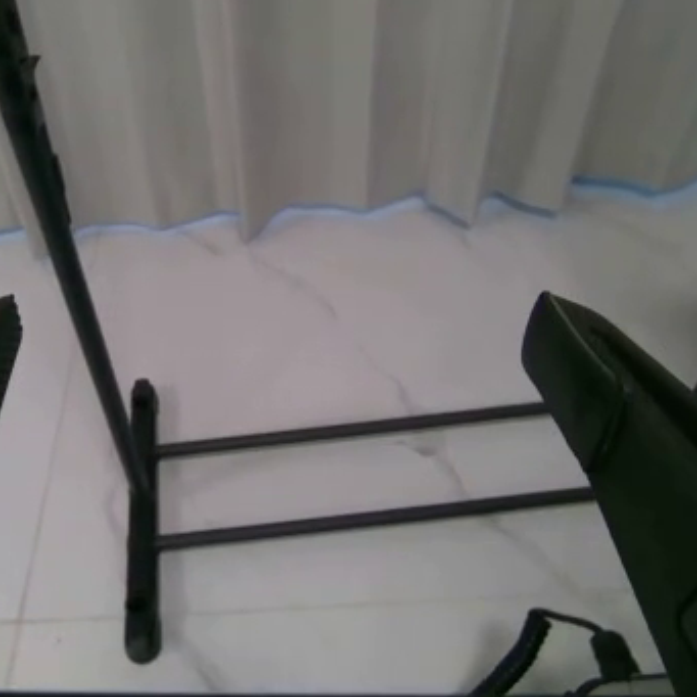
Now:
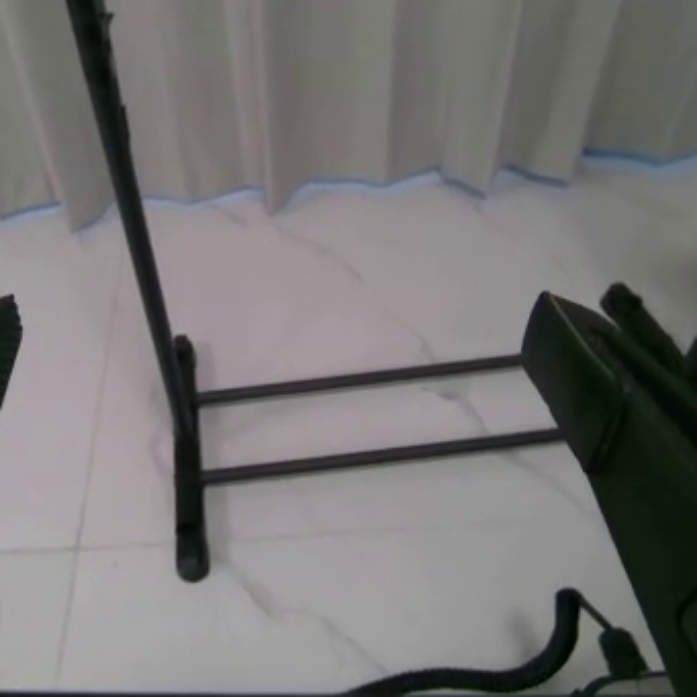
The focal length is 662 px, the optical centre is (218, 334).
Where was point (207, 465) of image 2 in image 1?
[164, 528]
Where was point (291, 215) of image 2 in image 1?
[266, 244]
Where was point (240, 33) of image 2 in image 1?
[211, 54]
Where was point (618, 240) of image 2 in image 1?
[609, 277]
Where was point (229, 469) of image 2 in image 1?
[188, 533]
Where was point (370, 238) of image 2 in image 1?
[349, 270]
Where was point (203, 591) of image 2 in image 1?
[152, 673]
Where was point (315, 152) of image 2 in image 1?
[293, 177]
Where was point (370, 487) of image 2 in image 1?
[339, 556]
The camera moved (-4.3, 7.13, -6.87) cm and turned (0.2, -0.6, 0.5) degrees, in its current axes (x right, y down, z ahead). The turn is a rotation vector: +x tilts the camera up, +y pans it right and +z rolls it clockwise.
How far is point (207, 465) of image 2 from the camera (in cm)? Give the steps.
In image 1: (164, 528)
Lens distortion: small
Corrected for the turn = (164, 528) rotated by (-0.2, 0.6, -0.5) degrees = (173, 531)
Parallax in y = 531 − 465 = 66 px
Pixels from centre = 531 − 334 = 197 px
Depth = (focal length × move down − pixels from centre × move ahead) / parallax = (662 × 7.13 − 197 × (-6.87)) / 66 = (4720.06 − (-1353.39)) / 66 = 6073.45 / 66 = 92.0 cm
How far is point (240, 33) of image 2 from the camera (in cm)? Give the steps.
In image 1: (211, 54)
Lens distortion: small
Corrected for the turn = (211, 54) rotated by (-0.2, 0.6, -0.5) degrees = (216, 57)
Parallax in x = 216 − 240 = -24 px
Pixels from centre = 216 − 218 = -2 px
Depth = (focal length × move right − pixels from centre × move ahead) / parallax = (662 × (-4.3) − (-2) × (-6.87)) / (-24) = (-2846.6 − 13.74) / (-24) = -2860.34 / (-24) = 119.2 cm
